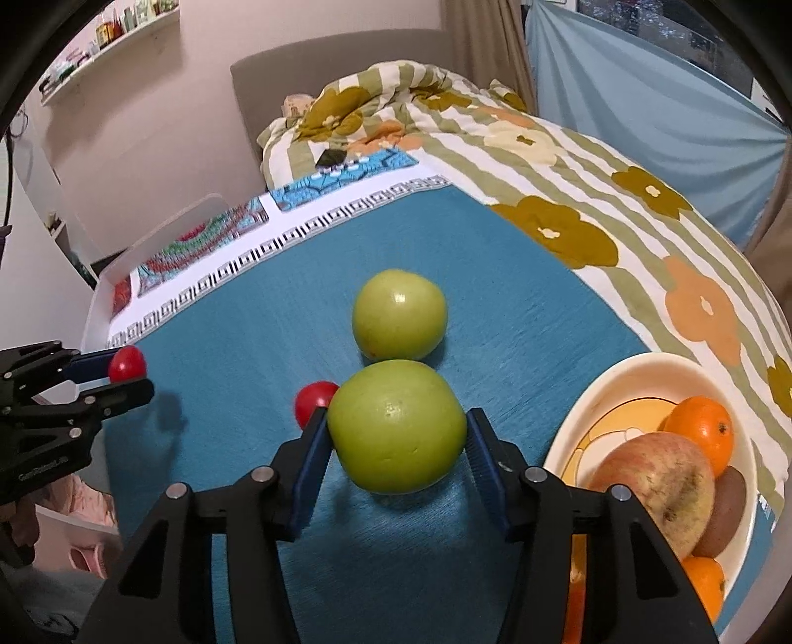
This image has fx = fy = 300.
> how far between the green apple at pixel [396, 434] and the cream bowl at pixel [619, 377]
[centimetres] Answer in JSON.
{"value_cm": 12.7}
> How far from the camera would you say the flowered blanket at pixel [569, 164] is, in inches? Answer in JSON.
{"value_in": 27.3}
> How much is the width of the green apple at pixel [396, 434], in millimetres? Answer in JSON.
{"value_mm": 49}
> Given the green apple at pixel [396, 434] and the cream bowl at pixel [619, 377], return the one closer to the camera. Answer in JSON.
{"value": "green apple"}
